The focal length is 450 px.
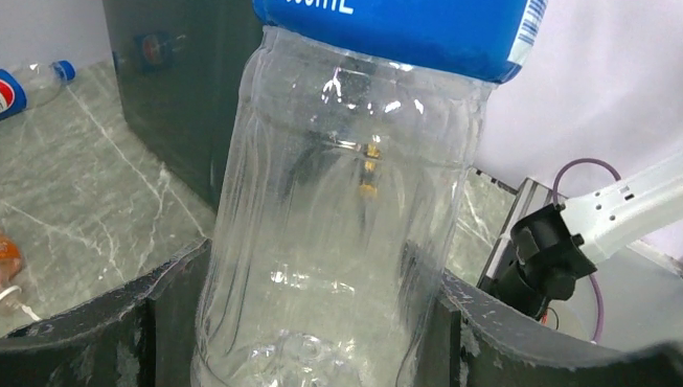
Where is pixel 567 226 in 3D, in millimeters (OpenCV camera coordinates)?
(246, 36, 497)

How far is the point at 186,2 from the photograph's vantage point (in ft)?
1.32

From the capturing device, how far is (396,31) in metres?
0.07

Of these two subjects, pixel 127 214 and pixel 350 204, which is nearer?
pixel 350 204

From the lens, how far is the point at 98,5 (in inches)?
27.69

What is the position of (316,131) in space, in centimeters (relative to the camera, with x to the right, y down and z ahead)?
(-0.5, -1.2, 8.7)

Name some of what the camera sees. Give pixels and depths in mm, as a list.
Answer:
- bottle (347, 205): 91 mm

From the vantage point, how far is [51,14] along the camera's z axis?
645mm

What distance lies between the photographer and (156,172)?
0.61 metres

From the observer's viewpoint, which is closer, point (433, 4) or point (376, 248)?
point (433, 4)

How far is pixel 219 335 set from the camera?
10.4 cm

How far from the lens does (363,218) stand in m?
0.09

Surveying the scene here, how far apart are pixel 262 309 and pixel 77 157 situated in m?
0.60

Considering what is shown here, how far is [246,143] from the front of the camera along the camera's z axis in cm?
9.7

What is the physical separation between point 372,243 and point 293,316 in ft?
0.08

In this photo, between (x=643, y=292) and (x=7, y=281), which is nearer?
(x=7, y=281)

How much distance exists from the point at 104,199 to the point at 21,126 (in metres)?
0.18

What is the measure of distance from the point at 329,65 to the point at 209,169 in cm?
47.2
